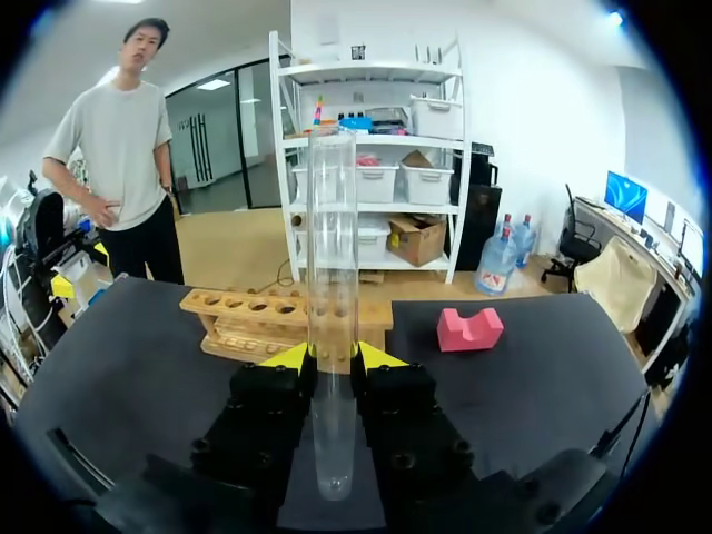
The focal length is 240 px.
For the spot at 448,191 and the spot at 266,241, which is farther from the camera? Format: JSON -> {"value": "spot at 266,241"}
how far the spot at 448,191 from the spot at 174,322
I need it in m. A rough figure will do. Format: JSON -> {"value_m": 1.7}
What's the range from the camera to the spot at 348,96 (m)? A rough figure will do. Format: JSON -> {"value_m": 1.5}
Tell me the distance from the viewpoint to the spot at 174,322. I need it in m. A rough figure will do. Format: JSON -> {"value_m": 0.3}
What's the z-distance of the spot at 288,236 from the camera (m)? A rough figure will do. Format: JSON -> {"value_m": 1.6}
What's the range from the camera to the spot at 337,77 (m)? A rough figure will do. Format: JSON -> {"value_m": 1.3}
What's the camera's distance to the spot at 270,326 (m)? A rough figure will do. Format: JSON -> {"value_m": 0.3}
